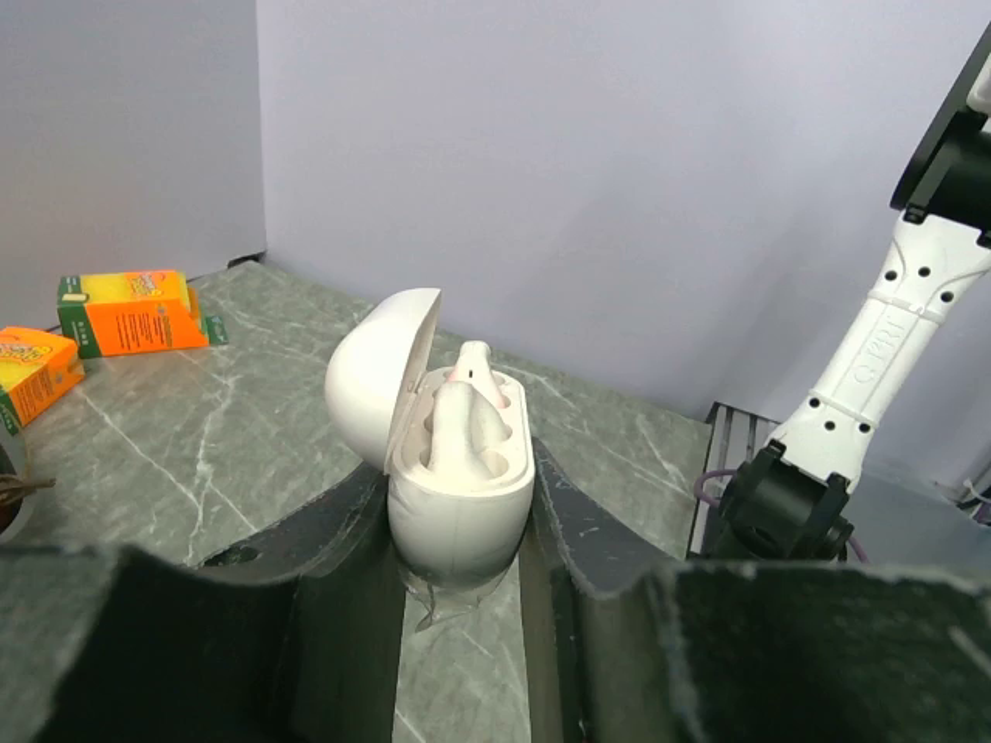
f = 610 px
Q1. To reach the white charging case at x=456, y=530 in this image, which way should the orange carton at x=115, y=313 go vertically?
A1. Down.

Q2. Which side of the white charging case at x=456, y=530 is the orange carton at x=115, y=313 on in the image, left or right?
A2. Left.

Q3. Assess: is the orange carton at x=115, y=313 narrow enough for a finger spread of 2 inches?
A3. No.

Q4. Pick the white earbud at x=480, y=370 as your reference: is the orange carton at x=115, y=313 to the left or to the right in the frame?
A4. Left.

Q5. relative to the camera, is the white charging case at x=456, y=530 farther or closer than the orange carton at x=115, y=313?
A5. Closer.

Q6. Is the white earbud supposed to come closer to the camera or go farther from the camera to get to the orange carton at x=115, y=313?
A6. Farther.

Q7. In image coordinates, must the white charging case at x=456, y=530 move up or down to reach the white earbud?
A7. Up.

